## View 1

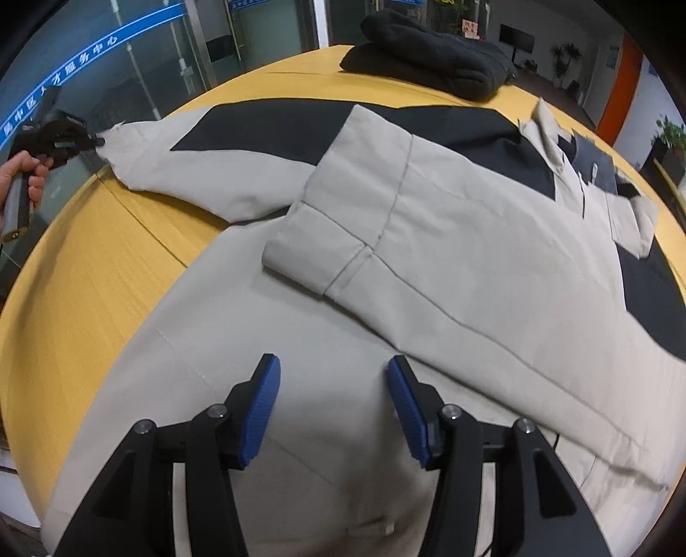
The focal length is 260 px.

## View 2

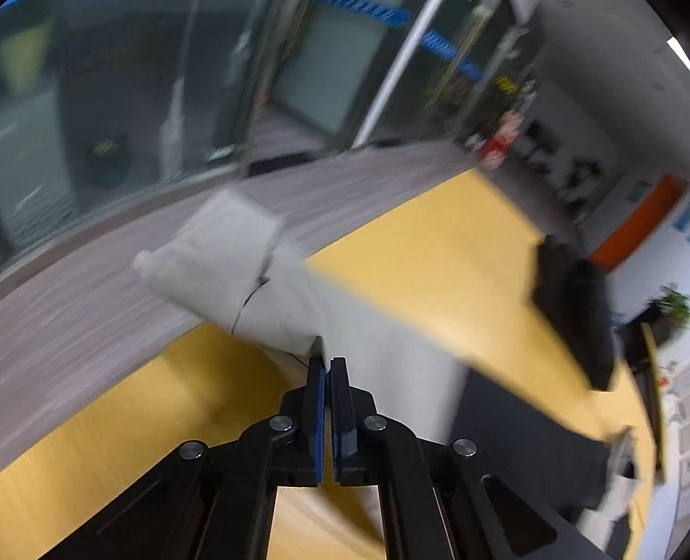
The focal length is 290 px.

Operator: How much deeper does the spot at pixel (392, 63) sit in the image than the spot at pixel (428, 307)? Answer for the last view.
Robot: approximately 116 centimeters
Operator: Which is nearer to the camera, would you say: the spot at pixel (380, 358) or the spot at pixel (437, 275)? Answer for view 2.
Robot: the spot at pixel (380, 358)
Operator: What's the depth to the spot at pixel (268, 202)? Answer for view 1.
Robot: approximately 17 centimeters
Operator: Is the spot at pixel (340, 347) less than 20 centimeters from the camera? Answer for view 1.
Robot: yes
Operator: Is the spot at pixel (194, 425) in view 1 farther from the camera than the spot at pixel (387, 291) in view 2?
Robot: no
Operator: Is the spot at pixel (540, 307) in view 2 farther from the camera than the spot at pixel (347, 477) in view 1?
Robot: yes
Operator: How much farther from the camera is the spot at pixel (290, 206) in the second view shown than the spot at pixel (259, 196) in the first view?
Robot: 136 centimeters
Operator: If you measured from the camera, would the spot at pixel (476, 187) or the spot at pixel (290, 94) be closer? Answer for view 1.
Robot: the spot at pixel (476, 187)
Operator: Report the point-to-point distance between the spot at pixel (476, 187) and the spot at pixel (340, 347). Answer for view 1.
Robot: approximately 14 centimeters
